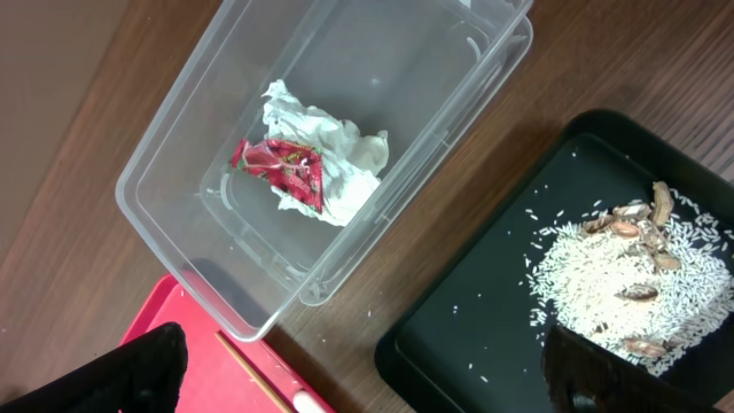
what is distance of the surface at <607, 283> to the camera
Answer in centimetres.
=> 28.1 cm.
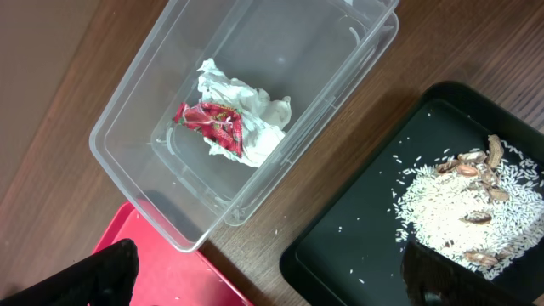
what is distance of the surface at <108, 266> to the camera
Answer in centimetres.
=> 7.8 cm.
